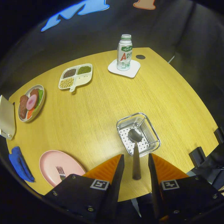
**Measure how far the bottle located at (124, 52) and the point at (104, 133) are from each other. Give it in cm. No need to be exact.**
around 36 cm

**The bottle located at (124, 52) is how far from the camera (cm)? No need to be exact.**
around 35 cm

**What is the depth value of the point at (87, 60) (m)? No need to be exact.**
around 0.53 m

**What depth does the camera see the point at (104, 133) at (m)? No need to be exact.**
around 0.31 m

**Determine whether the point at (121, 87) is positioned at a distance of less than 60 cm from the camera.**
yes

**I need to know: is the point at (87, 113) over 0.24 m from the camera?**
yes

